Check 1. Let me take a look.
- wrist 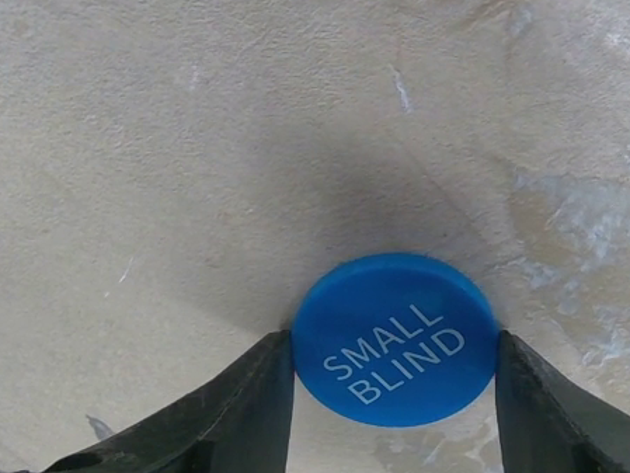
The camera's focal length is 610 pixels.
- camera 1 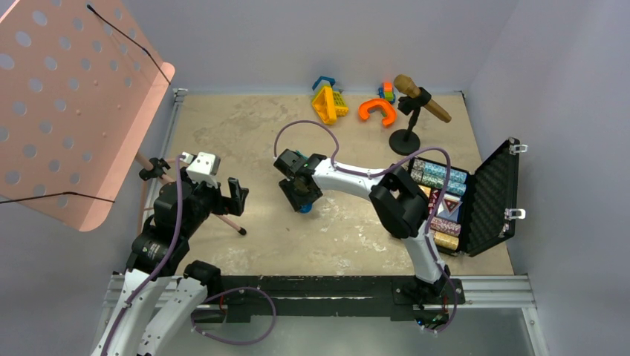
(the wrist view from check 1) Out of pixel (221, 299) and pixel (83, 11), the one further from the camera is pixel (221, 299).
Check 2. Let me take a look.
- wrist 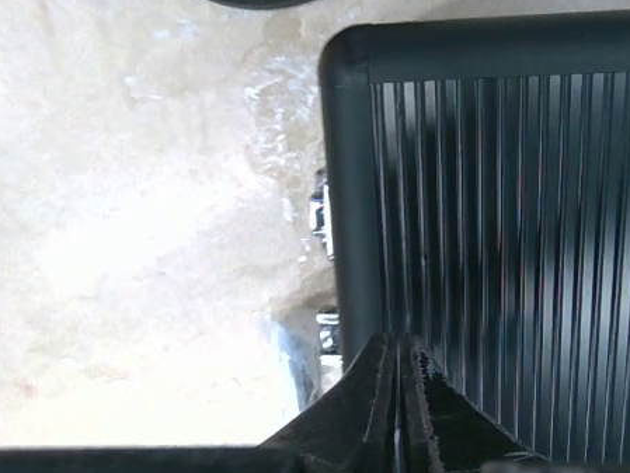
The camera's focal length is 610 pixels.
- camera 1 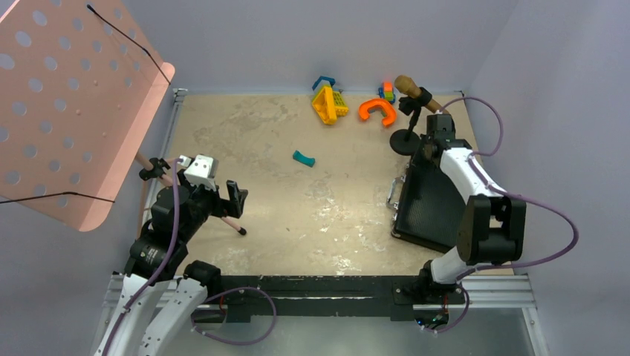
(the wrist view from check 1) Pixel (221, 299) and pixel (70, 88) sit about 2 inches from each other.
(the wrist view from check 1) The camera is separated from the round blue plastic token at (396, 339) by 6 inches.
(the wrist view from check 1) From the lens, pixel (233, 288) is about 6 inches away.
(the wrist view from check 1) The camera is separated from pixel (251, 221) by 5 inches.
